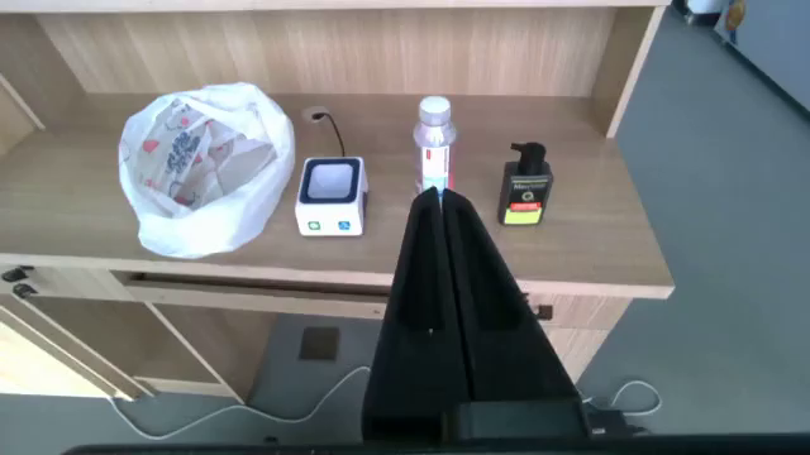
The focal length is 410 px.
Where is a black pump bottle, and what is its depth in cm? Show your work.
Location: (525, 187)
Endpoints: (503, 181), (549, 188)
Apparent size = sqrt((549 - 503)**2 + (188 - 181)**2) = 47 px
True size ~ 6.7 cm
Distance = focal length * true size / apparent size = 410 * 6.7 / 47 = 58.4 cm
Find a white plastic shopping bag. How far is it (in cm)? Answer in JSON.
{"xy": [203, 162], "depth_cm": 72.9}
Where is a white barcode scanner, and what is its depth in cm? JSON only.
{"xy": [332, 196], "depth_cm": 61.3}
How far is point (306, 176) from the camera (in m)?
0.64
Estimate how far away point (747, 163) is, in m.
1.83
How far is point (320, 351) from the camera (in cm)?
119.5
